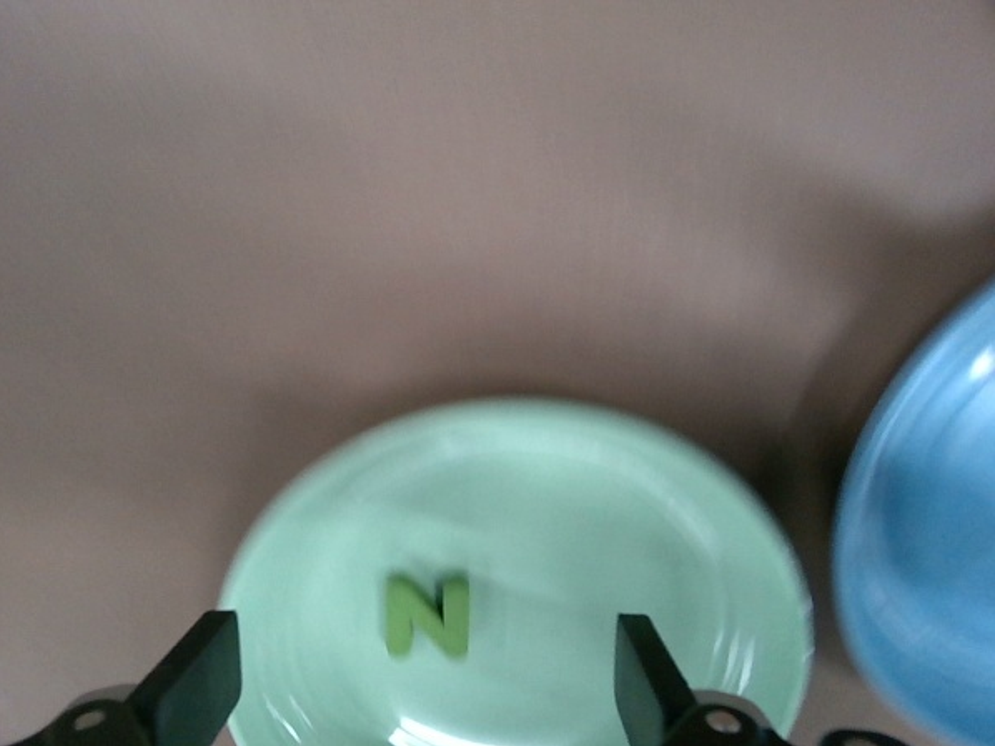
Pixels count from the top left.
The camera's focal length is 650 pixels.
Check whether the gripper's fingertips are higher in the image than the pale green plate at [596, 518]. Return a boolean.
false

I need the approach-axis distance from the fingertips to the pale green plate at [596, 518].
6.1 cm

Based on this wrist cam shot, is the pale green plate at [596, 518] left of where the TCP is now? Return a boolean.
false

